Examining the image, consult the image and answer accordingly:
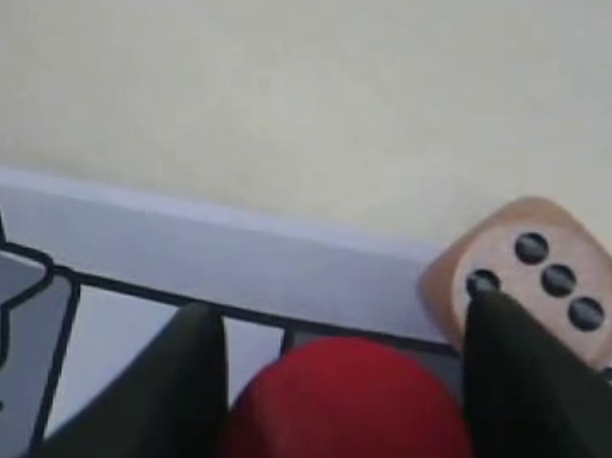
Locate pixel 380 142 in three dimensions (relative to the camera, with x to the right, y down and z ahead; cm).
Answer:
(1.6, -1.8, 17.6)

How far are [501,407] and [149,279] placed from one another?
3.88 inches

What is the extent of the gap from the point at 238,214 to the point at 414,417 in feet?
0.26

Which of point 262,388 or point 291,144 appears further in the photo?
point 291,144

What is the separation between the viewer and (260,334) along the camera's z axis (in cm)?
17.5

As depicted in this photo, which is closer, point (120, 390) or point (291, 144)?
point (120, 390)

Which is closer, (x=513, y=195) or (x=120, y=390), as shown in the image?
(x=120, y=390)

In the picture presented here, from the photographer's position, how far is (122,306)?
18.1cm

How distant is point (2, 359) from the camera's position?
0.604 ft

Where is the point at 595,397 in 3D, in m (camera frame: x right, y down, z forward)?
(0.030, 0.017, 0.088)

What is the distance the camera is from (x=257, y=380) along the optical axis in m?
0.12

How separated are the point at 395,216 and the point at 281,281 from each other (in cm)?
2.7

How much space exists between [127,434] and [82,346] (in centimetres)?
10.3

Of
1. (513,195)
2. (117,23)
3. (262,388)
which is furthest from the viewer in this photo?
(117,23)

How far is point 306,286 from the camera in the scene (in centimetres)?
17.4

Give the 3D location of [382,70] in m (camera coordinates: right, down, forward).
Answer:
(0.016, -0.034, 0.179)

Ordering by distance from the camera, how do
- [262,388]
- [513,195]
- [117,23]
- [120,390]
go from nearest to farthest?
[120,390] → [262,388] → [513,195] → [117,23]

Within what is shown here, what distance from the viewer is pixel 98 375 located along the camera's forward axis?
7.07 inches

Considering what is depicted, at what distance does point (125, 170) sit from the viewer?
18.6 centimetres

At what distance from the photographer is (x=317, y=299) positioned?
6.84 inches

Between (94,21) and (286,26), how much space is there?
0.149 feet

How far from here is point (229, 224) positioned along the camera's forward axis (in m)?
0.18
